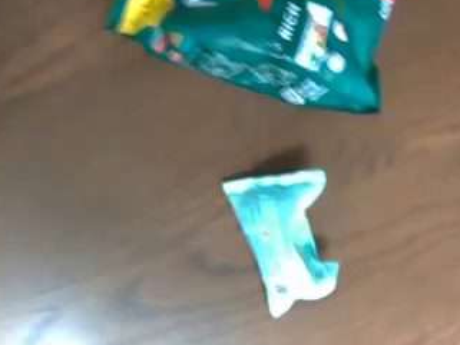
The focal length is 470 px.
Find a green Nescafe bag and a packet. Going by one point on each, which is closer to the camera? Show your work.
Green Nescafe bag: pixel (267, 20), depth ≈ 34.0 cm
Packet: pixel (271, 199), depth ≈ 39.8 cm
Comparison: 34.0 < 39.8
Closer to the camera: green Nescafe bag
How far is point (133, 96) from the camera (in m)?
0.400
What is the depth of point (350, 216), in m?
0.453
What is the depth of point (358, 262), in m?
0.459
